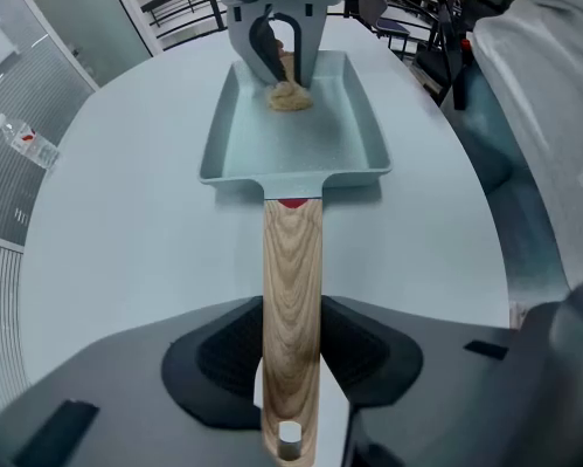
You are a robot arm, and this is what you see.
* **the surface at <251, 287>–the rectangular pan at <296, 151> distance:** 13.9 cm
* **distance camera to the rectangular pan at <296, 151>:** 17.1 cm
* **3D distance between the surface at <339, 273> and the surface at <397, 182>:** 11.0 cm
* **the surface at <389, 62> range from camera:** 20.0 cm
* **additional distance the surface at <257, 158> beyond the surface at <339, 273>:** 2.8 cm
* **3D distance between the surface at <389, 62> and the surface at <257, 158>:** 30.4 cm
